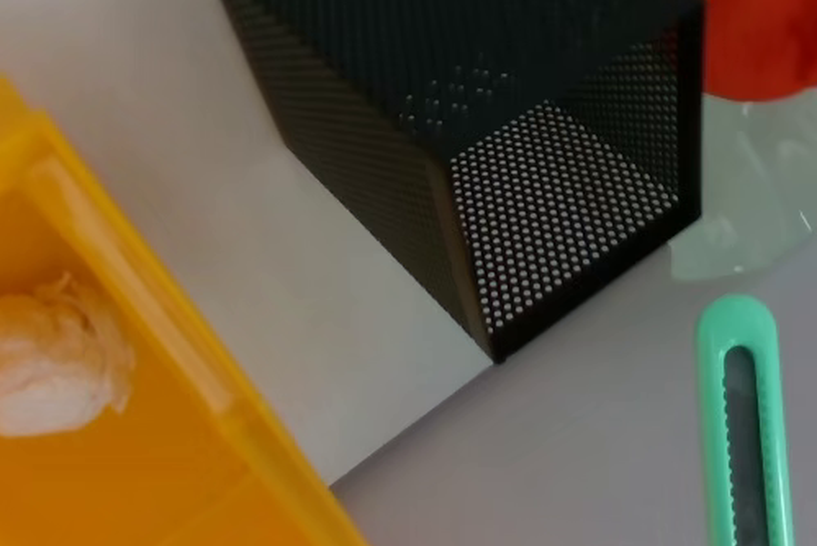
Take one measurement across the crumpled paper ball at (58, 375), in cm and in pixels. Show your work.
Actual size ≈ 4.5 cm
Edges: (58, 273), (58, 432)
Size in pixels = 432 - 273 = 159 px
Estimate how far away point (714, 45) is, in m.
0.353
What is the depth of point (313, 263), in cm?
34.2
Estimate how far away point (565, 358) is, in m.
0.456
